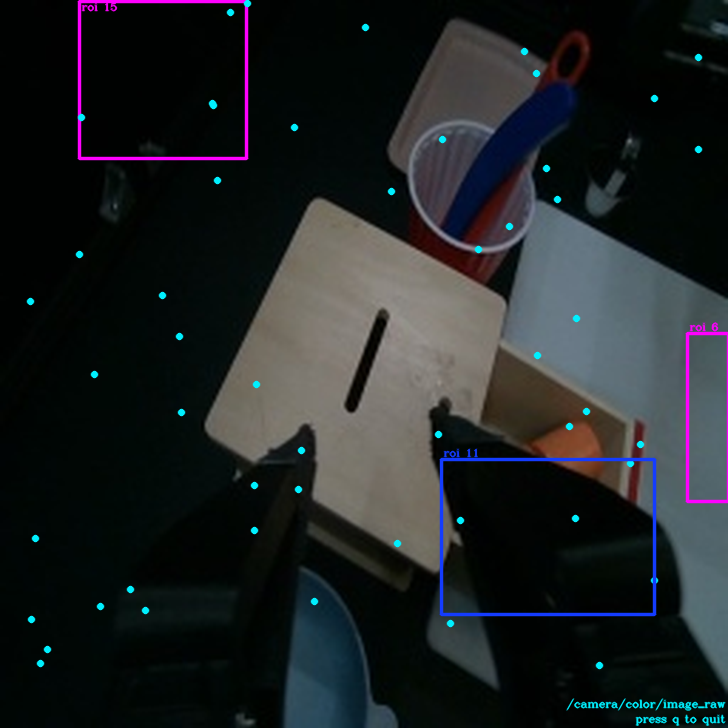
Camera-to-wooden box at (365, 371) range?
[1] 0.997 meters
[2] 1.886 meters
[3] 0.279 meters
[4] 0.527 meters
[3] 0.279 meters
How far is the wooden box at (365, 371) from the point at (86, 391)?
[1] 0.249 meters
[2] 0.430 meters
[1] 0.249 meters
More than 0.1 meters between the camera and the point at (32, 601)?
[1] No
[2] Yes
[2] Yes
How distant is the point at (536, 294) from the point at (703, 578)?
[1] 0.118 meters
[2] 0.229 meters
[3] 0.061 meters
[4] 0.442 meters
[2] 0.229 meters
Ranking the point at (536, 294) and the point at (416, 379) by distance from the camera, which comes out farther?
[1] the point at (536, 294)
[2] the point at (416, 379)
[1] the point at (536, 294)
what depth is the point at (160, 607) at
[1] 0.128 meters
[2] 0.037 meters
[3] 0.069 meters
[3] 0.069 meters
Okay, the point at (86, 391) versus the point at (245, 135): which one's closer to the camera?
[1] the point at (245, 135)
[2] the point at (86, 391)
[2] the point at (86, 391)
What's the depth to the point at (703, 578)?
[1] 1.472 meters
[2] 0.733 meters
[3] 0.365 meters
[3] 0.365 meters
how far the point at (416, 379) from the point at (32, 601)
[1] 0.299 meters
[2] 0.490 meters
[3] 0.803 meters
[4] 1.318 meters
[1] 0.299 meters
